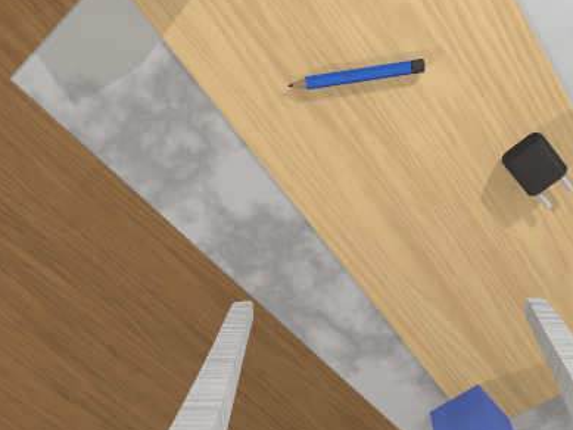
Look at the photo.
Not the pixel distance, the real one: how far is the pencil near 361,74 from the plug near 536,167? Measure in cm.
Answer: Around 13.4cm, point to point.
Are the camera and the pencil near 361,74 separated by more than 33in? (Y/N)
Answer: N
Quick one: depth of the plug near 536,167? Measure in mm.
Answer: About 365mm from the camera.
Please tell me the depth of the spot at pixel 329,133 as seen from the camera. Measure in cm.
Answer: Approximately 39.2cm.
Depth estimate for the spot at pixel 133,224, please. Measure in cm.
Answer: It's about 152.7cm away.
